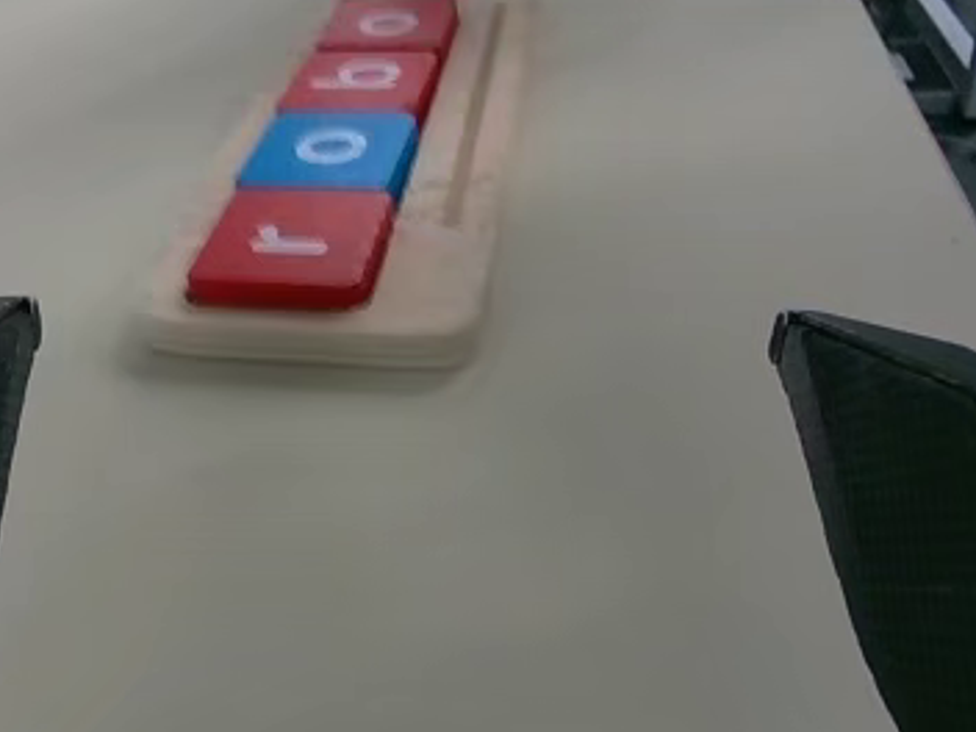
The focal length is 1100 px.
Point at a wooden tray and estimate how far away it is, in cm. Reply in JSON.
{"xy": [420, 323], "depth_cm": 16.4}
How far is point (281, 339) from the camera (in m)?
0.168
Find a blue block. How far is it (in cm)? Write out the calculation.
Location: (309, 151)
Opposite edges: (258, 146), (410, 157)
Size in pixels = sqrt((410 - 258)^2 + (157 - 146)^2) = 152 px
True size: about 2.9 cm
Depth = focal length * true size / size in pixels = 1100 * 2.9 / 152 = 21.0 cm
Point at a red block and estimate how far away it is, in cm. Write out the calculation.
Location: (370, 20)
Opposite edges: (328, 24), (456, 24)
Size in pixels = 456 - 328 = 128 px
True size: about 3.0 cm
Depth = focal length * true size / size in pixels = 1100 * 3.0 / 128 = 25.8 cm
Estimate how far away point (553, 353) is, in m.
0.165
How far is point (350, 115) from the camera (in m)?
0.213
